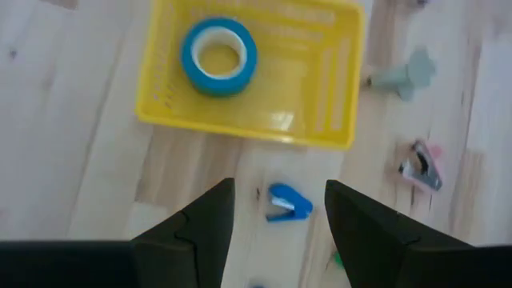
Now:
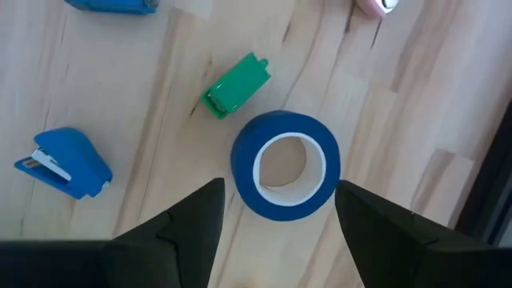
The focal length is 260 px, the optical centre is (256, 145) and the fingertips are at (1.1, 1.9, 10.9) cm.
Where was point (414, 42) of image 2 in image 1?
[455, 205]
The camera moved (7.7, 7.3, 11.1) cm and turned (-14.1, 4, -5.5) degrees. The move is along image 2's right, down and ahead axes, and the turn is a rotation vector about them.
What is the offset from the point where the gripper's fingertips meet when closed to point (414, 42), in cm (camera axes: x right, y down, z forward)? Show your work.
In image 1: (455, 205)
Lens distortion: small
Without the rotation = (455, 205) rotated by (14.1, -4, 5.5) degrees = (419, 155)
Parallax in y = 155 - 42 = 113 px
Pixels from centre = 155 - 145 = 10 px
Depth = (focal length × move down - pixels from centre × move ahead) / parallax = (260 × 7.3 - 10 × 11.1) / 113 = (1898 - 111) / 113 = 1787 / 113 = 15.8 cm
Right of the camera ≈ 9.8 cm
Down from the camera ≈ -6.3 cm
From the fingertips = (right, down, depth) - fingertips = (9.8, -6.3, 15.8) - (1.1, 1.9, 10.9) = (8.7, -8.2, 4.9) cm
Between the fingers? no
